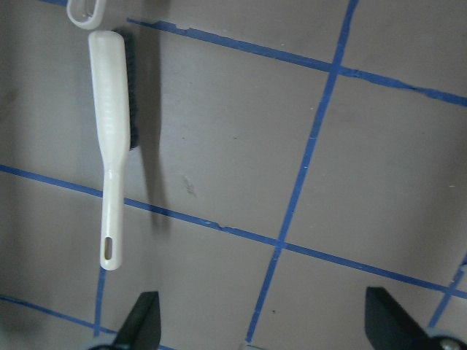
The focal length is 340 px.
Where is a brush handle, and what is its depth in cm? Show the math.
Pixel: (106, 44)
Edges: (106, 31), (118, 265)
Size in pixels = sqrt((118 - 106)**2 + (265 - 31)**2) = 234 px
Actual size ~ 26.9 cm
Distance from the camera = focal length * actual size / size in pixels = 340 * 26.9 / 234 = 39.1 cm
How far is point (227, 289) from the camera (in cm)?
50.3
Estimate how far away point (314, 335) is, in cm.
49.9
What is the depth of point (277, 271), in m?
0.473
